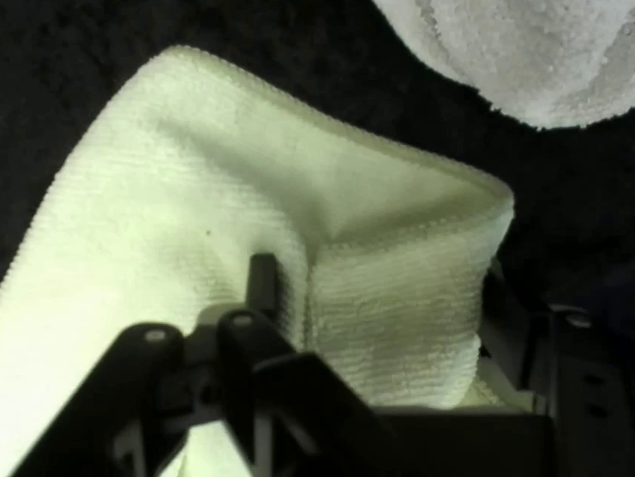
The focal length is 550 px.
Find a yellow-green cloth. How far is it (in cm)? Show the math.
Position in the image: (146, 237)
Endpoints: (5, 275), (511, 196)
Apparent size = sqrt((511 - 5)^2 + (275 - 196)^2) = 512 px
True size: about 16.0 cm
Distance = focal length * true size / apparent size = 550 * 16.0 / 512 = 17.2 cm
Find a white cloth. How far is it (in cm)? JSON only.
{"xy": [556, 32], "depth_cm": 13.1}
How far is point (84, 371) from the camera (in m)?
0.178
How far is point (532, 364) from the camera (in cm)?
12.9
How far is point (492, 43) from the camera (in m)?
0.146
